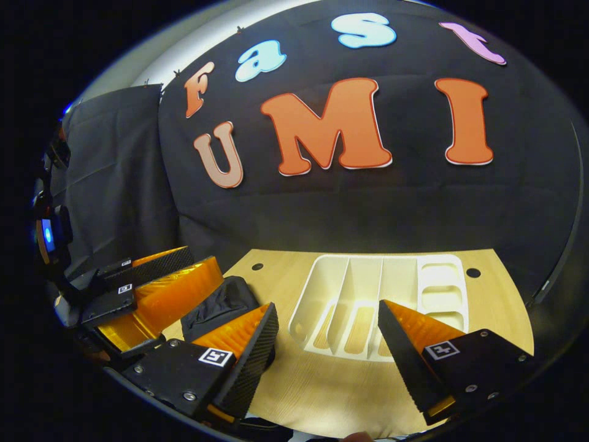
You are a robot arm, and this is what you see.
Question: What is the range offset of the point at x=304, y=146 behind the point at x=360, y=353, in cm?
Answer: 24.2 cm

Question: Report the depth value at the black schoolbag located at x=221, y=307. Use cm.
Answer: 49.1 cm

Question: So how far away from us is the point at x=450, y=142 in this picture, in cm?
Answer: 35.0 cm

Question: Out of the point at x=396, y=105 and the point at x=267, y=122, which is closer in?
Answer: the point at x=396, y=105

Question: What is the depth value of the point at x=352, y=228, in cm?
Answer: 66.6 cm

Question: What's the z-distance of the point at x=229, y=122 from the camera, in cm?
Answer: 61.6 cm

